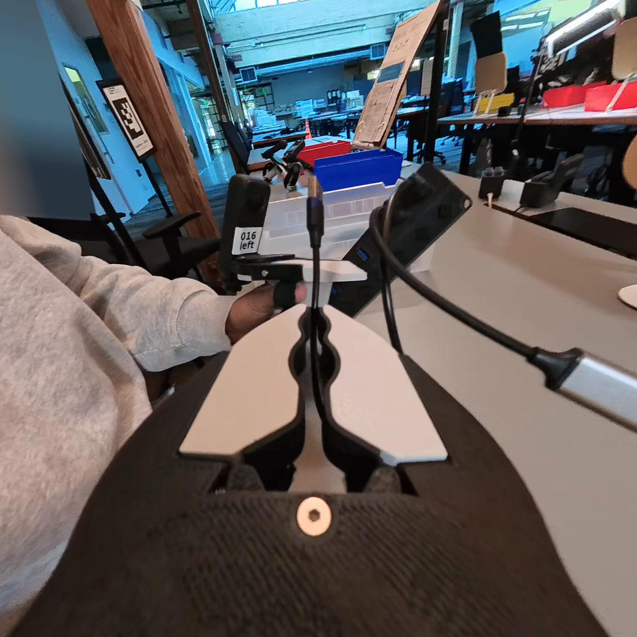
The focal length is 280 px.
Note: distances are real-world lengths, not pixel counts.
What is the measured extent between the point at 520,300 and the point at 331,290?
0.270 metres

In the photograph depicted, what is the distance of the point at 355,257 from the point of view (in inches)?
9.92

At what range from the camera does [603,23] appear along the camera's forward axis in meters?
1.456

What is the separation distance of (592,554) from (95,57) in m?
7.421

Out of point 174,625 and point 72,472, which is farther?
point 72,472

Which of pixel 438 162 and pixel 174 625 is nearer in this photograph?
pixel 174 625

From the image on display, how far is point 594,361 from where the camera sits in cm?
10.2

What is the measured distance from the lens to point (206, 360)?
16.04 inches

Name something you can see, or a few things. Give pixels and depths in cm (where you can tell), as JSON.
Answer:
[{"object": "hub", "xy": [415, 221], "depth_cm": 22.1}, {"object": "clear bin", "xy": [343, 214]}, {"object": "grey sleeve", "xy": [162, 326], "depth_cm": 33.3}, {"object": "silver plug", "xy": [602, 390], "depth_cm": 10.2}, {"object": "grey table", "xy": [487, 315]}, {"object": "thin black cable", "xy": [316, 279]}]

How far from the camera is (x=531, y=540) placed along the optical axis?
0.051 m

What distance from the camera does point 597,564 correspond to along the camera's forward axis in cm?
16.4

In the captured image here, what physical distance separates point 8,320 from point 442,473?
33.9 centimetres

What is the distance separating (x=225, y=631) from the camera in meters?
0.037

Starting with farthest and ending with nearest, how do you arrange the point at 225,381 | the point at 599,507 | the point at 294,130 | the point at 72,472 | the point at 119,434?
1. the point at 294,130
2. the point at 119,434
3. the point at 72,472
4. the point at 599,507
5. the point at 225,381

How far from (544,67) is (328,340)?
11.639 ft

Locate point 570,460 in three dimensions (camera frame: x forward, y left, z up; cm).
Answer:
(21.0, -19.0, -10.7)

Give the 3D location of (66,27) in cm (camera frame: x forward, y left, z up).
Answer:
(406.7, 363.2, 419.6)

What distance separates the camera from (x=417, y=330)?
1.153ft
